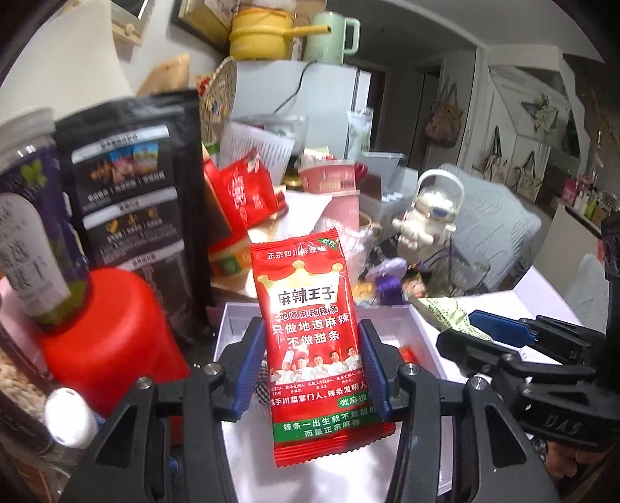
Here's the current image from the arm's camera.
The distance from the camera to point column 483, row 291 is 42.0 centimeters.
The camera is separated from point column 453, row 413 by 6.0 centimeters.
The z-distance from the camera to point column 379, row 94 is 285.4 centimeters.
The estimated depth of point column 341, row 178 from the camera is 31.0 centimeters.
